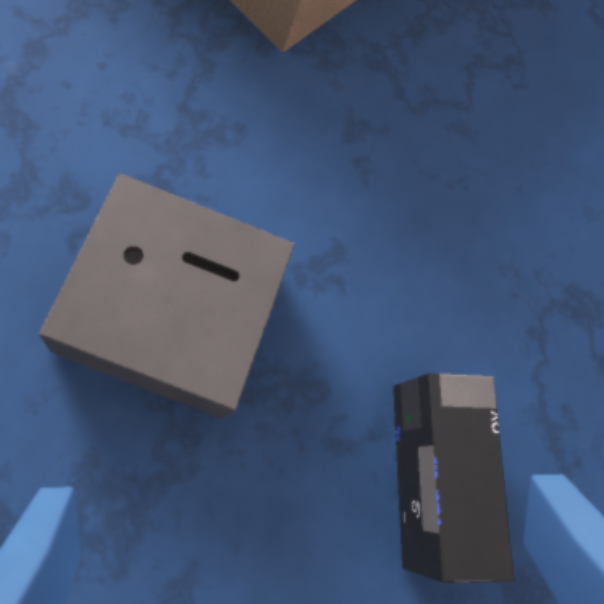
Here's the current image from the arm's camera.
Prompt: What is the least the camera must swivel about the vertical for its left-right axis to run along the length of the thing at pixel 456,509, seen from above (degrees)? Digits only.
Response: 90

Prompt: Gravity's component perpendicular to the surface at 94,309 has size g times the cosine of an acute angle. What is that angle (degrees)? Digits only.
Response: 0

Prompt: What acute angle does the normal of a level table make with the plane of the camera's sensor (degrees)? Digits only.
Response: 70

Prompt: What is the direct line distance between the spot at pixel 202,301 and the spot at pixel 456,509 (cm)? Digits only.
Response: 12

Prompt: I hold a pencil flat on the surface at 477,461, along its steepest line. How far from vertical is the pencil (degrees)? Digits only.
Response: 90

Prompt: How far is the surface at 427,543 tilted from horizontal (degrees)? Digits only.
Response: 90

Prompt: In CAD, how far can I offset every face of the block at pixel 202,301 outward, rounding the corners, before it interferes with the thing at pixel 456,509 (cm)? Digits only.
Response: 7

